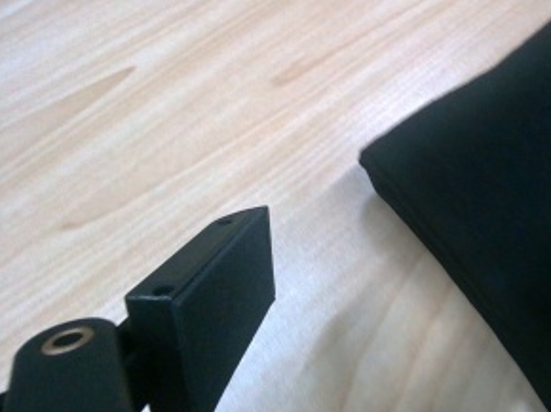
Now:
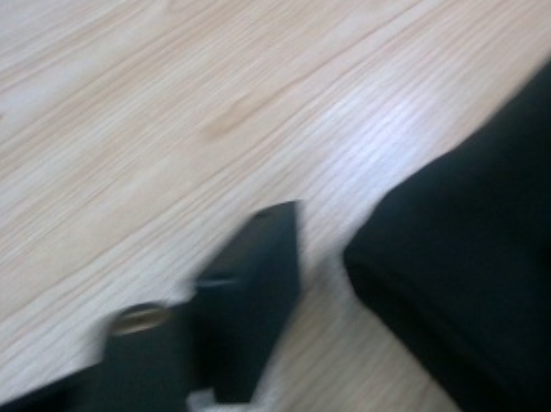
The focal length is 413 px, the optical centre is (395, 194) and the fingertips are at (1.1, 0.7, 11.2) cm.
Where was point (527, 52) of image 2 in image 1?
[526, 29]
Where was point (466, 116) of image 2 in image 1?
[470, 76]
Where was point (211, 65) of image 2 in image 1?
[279, 34]
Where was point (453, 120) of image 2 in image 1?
[460, 79]
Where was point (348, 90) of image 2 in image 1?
[381, 54]
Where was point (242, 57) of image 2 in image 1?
[302, 29]
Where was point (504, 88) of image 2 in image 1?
[502, 53]
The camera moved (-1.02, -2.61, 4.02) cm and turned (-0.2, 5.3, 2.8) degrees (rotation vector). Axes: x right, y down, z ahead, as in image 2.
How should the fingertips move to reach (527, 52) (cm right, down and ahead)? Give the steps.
Same point in image 1: (526, 29)
Lens distortion: small
Corrected for the turn = (526, 29) rotated by (0.2, -5.3, -2.8) degrees = (477, 26)
Shift in x = 477 - 527 = -50 px
Pixels from centre = 477 - 395 = 82 px
Depth = (focal length * move right - pixels from centre * move ahead) / shift = (413 * (-1.02) - 82 * 4.02) / (-50) = (-421.26 - 329.64) / (-50) = -750.9 / (-50) = 15.0 cm
Right of the camera = (x - centre x) * depth / focal length = (527 - 395) * 15.0 / 413 = 4.8 cm
Down from the camera = (y - centre y) * depth / focal length = (52 - 194) * 15.0 / 413 = -5.2 cm
Offset = (right, down, depth) - fingertips = (4.8, -5.2, 15.0) - (1.1, 0.7, 11.2) = (3.7, -5.9, 3.8) cm
Would the fingertips close on that exact spot? no
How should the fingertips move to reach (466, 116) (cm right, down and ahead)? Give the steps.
Same point in image 1: (470, 76)
Lens distortion: small
Corrected for the turn = (470, 76) rotated by (0.2, -5.3, -2.8) degrees = (425, 73)
Shift in y = 73 - 116 = -43 px
Pixels from centre = 73 - 194 = -121 px
Depth = (focal length * move down - pixels from centre * move ahead) / shift = (413 * (-2.61) - (-121) * 4.02) / (-43) = (-1077.93 - (-486.42)) / (-43) = -591.51 / (-43) = 13.8 cm
Right of the camera = (x - centre x) * depth / focal length = (466 - 395) * 13.8 / 413 = 2.4 cm
Down from the camera = (y - centre y) * depth / focal length = (116 - 194) * 13.8 / 413 = -2.6 cm
Offset = (right, down, depth) - fingertips = (2.4, -2.6, 13.8) - (1.1, 0.7, 11.2) = (1.3, -3.3, 2.6) cm
Would the fingertips close on that exact spot? no
